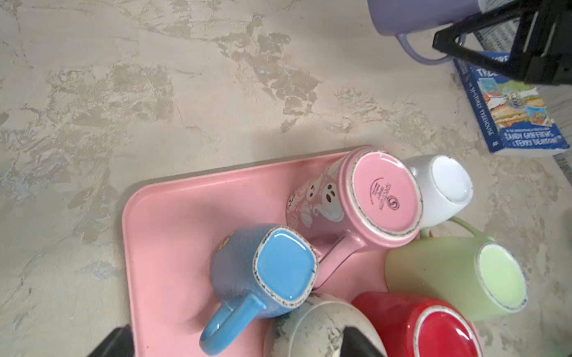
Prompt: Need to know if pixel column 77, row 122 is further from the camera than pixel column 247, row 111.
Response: no

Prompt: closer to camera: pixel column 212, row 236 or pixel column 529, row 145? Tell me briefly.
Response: The closer one is pixel column 212, row 236.

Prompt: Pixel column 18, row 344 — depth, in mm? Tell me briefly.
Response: I'd say 207 mm.

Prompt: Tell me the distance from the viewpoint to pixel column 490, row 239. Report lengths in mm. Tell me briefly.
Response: I'd say 322 mm.

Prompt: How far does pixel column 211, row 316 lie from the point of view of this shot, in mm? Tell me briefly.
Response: That's 277 mm.

